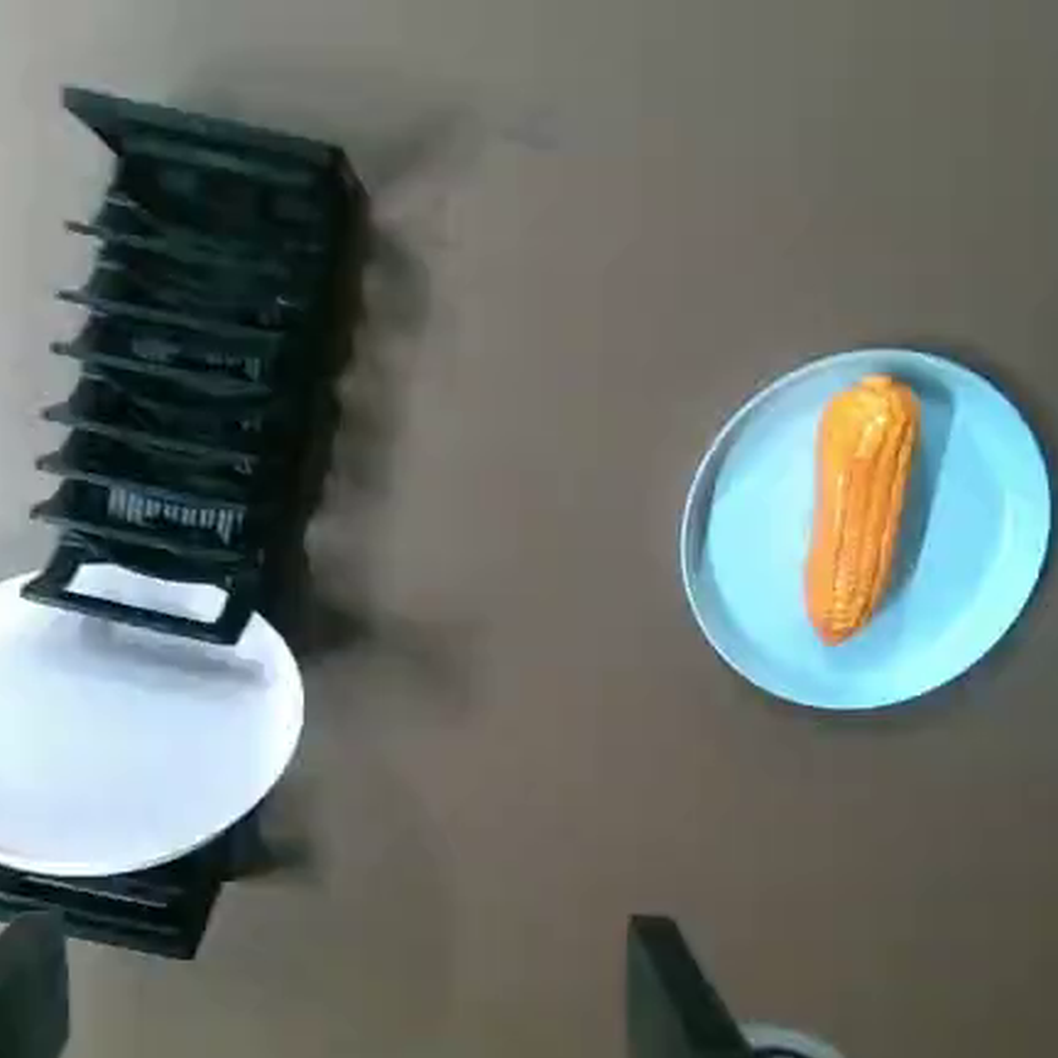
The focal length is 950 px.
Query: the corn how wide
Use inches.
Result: 1.6 inches.
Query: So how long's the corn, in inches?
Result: 5.3 inches.
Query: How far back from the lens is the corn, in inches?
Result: 17.8 inches.
